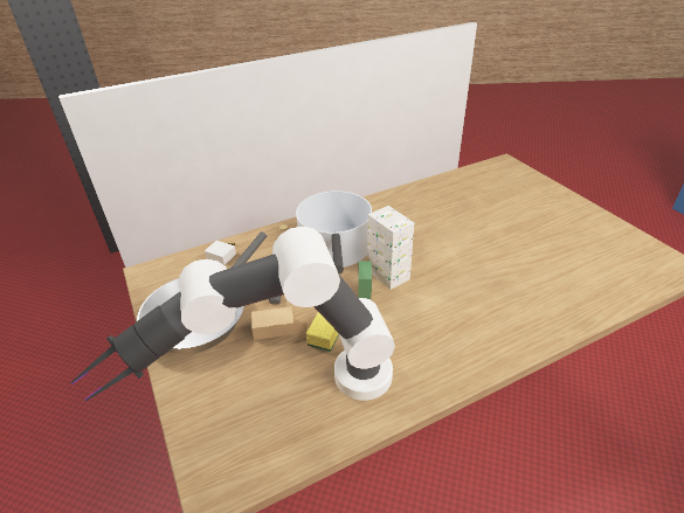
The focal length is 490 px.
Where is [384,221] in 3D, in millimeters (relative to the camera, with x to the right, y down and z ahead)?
(97, -81, 1132)

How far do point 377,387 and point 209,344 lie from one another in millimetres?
371

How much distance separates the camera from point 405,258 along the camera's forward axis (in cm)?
117.7

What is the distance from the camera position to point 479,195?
1.536 metres

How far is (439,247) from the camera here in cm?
133.6

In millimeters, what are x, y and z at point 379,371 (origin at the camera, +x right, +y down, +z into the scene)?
(74, 227, 972)

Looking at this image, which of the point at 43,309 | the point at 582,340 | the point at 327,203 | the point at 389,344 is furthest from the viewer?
the point at 43,309

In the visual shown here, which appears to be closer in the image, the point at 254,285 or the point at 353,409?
the point at 254,285

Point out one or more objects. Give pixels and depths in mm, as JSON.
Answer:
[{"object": "pot", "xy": [337, 219], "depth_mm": 1413}, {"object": "block", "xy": [220, 251], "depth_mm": 1301}, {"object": "box", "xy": [389, 245], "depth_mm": 1131}]

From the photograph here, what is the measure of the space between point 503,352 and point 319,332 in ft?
1.293

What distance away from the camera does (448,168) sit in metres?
2.032

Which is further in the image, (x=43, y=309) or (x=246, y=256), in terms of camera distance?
(x=43, y=309)

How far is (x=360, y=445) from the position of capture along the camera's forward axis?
0.886 meters

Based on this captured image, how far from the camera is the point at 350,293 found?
83.0 cm

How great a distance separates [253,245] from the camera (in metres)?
1.255

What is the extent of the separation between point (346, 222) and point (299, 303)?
67.8cm

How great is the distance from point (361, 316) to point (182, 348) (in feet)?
1.357

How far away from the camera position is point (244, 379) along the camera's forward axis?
100.7cm
